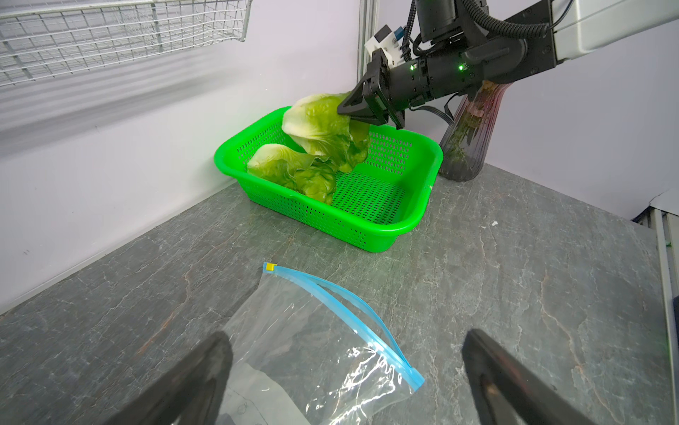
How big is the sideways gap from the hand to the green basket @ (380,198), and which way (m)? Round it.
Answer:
0.08 m to the right
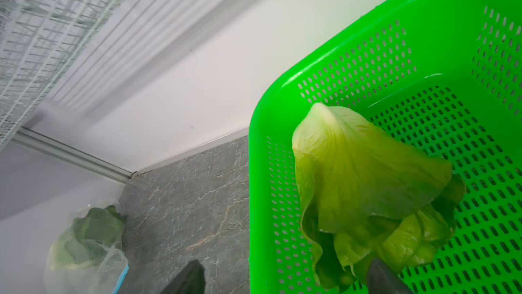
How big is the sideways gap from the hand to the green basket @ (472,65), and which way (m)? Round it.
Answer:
0.19 m to the right
